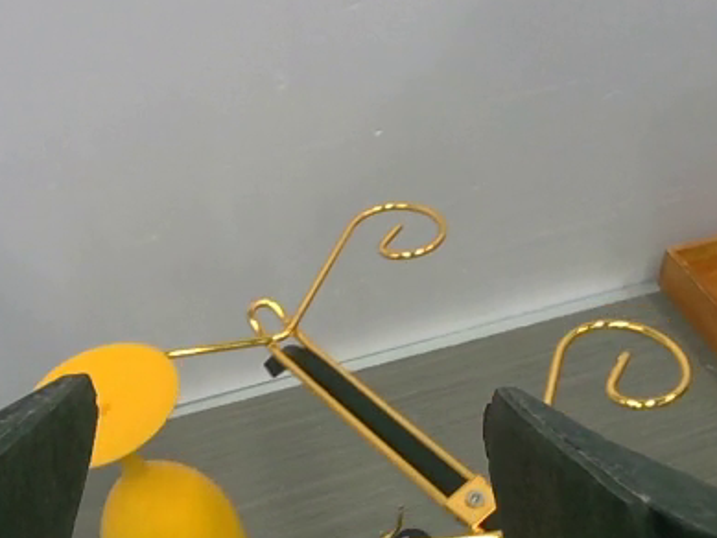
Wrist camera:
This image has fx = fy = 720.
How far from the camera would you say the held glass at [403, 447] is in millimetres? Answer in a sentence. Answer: The camera can't see the held glass from here.
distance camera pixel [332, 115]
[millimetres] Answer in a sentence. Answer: In this image, the depth of pixel [332, 115] is roughly 551 mm.
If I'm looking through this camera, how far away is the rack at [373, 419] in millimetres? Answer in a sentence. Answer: The rack at [373, 419] sits 316 mm from the camera.
